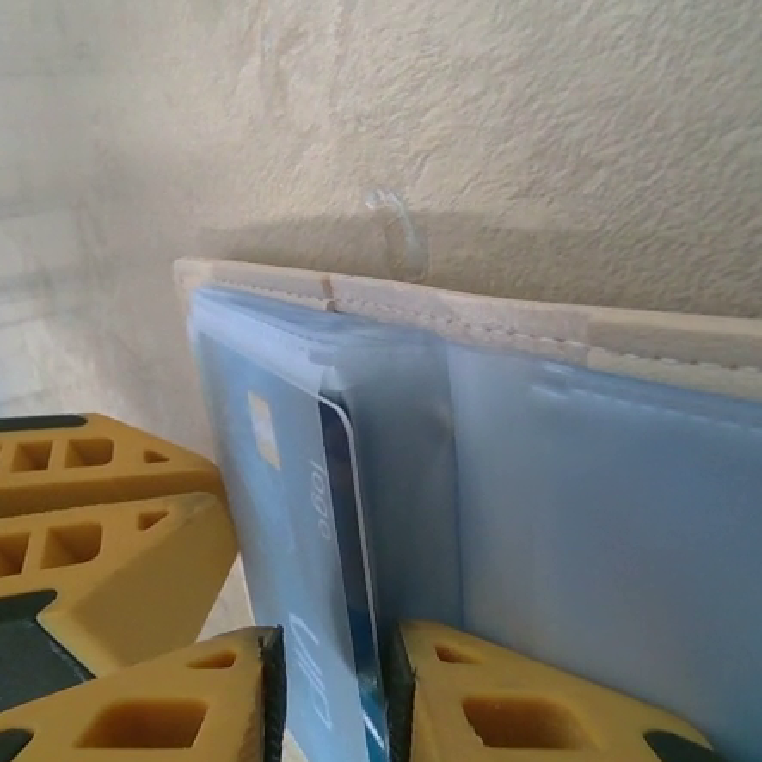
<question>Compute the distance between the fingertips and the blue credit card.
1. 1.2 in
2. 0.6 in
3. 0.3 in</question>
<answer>1. 1.2 in</answer>
